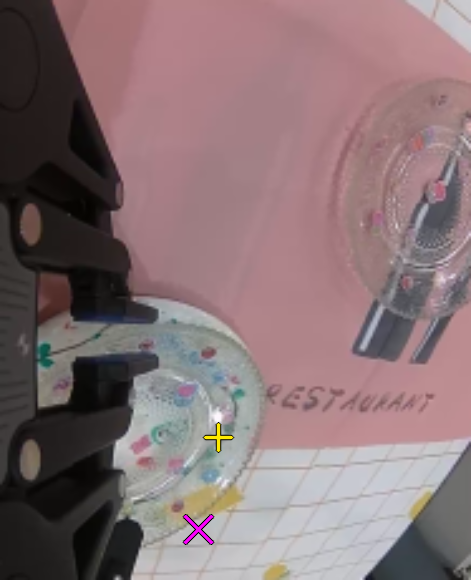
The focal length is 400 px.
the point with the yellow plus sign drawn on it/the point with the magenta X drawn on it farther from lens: The point with the magenta X drawn on it
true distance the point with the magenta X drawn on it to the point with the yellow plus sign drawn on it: 13.0 centimeters
